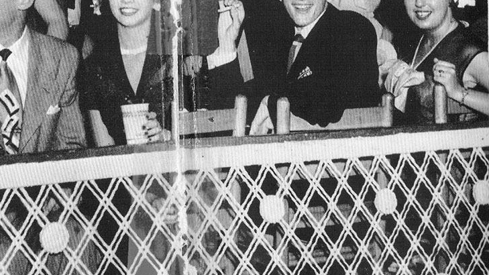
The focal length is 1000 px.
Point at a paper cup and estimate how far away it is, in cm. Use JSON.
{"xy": [135, 122], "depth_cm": 293.9}
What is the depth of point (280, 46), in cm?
297.1
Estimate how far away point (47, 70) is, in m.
2.94
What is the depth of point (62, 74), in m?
2.94
